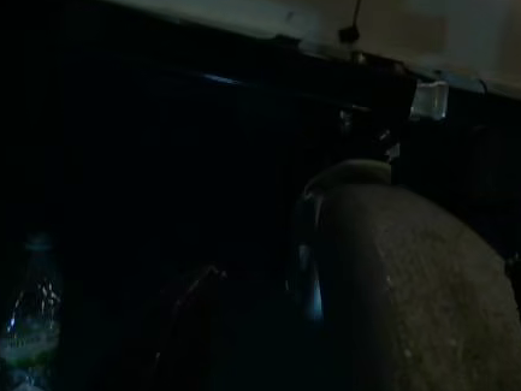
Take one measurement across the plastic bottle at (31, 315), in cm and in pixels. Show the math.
Physical size ≈ 12.7 cm
Endpoints: (21, 383), (45, 235)
Size in pixels = √((45 - 21)² + (383 - 235)²) = 150 px
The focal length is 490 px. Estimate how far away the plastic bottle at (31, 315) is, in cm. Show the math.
Depth = focal length · physical size / size in pixels = 490 · 12.7 / 150 = 41.5 cm
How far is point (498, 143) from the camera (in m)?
0.413
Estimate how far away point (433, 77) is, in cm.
40.1
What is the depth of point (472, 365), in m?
0.111
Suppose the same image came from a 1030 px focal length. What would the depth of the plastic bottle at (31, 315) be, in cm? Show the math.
Depth = focal length · physical size / size in pixels = 1030 · 12.7 / 150 = 87.2 cm
